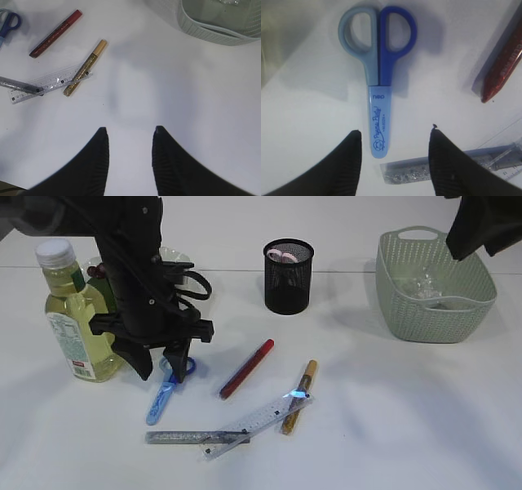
Input: Find the left/right offset of the green basket at (212, 29) relative to the tips of the gripper. Answer in a sentence.
Output: The horizontal offset in the image from the tool tip to the green basket at (212, 29) is 13.1 centimetres to the right.
Input: Please tell me if, in the camera image, the end effector must shift up or down to be aimed at the green basket at (212, 29). Answer in a sentence.
Output: Aiming the end effector at the green basket at (212, 29) requires, in the camera image, a move up.
Input: how much further forward from fingertips to the green basket at (212, 29)
Answer in a sentence.
Output: Looking down the gripper's axis, the fingertips are behind the green basket at (212, 29) by 21.5 centimetres.
